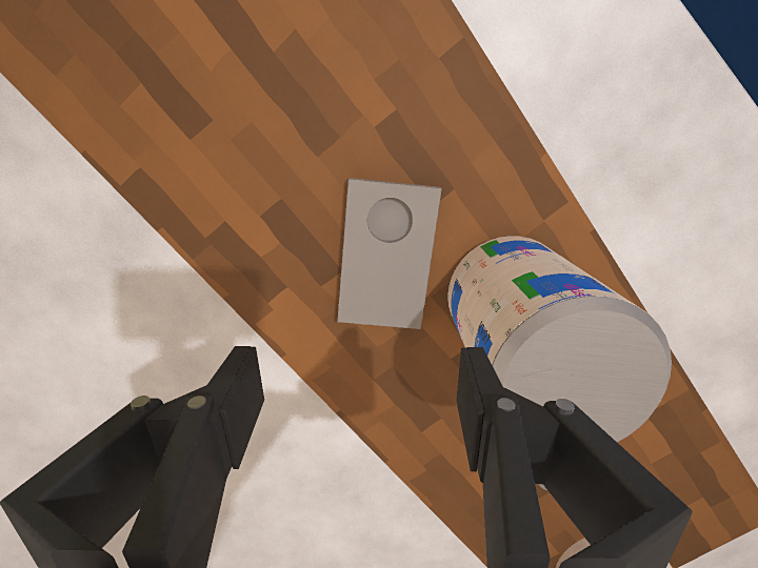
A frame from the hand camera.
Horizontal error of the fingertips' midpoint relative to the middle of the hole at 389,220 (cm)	3 centimetres
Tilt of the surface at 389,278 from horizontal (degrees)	0°
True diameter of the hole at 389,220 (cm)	3 centimetres
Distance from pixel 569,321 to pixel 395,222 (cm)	12 centimetres
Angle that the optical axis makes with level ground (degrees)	71°
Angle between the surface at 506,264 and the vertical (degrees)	0°
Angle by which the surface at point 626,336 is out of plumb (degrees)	90°
